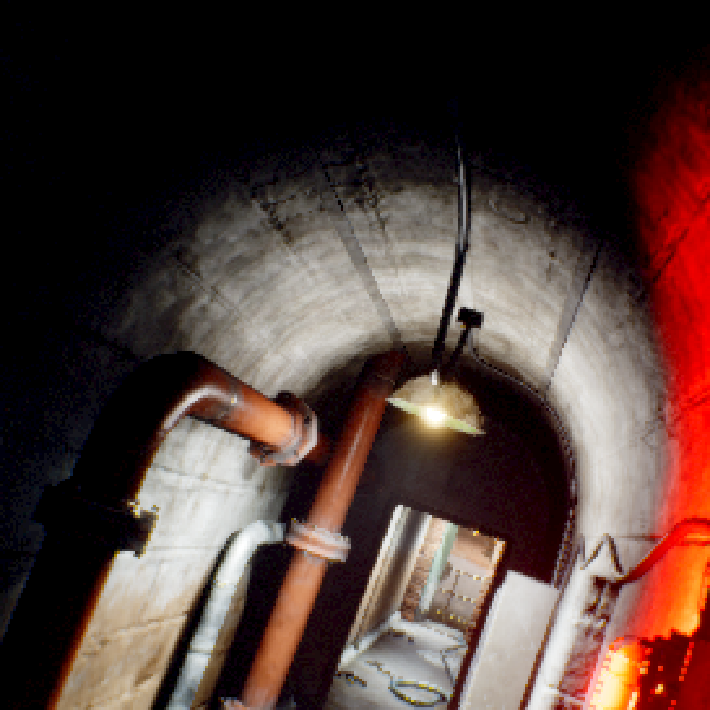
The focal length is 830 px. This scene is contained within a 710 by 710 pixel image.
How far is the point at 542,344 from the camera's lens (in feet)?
12.0

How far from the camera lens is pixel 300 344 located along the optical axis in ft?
13.0

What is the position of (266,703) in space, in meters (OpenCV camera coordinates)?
(-0.47, 1.93, 4.50)

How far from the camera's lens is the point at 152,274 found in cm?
255

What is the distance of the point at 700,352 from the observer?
1.79m

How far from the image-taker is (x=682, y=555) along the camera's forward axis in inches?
71.5

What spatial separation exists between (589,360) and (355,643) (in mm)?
8789

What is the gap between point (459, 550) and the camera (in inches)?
827

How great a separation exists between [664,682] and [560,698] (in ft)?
7.74

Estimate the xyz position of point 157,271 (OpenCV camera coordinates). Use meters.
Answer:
(-0.58, -0.24, 2.56)

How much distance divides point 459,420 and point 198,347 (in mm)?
1155

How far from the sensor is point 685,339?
189cm

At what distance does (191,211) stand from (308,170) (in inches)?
14.1

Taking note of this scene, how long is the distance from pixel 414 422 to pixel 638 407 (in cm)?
478

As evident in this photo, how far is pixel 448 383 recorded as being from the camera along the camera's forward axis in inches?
144

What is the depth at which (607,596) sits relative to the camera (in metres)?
3.52

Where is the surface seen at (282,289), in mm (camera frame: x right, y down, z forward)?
(-272, -243, 3298)
